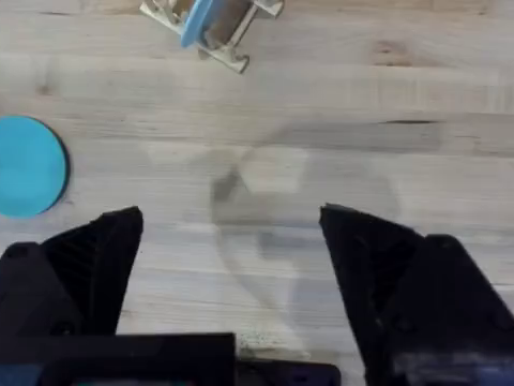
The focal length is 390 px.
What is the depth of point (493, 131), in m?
0.414
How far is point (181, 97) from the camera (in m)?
0.433
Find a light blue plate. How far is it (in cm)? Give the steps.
Position in the image: (17, 156)
Opposite edges: (18, 117), (18, 217)
Apparent span = 217 − 117 = 100 px
Actual span ≈ 11.3 cm
Depth = focal length × actual span ÷ apparent span = 390 × 11.3 ÷ 100 = 44.1 cm
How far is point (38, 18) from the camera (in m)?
0.436
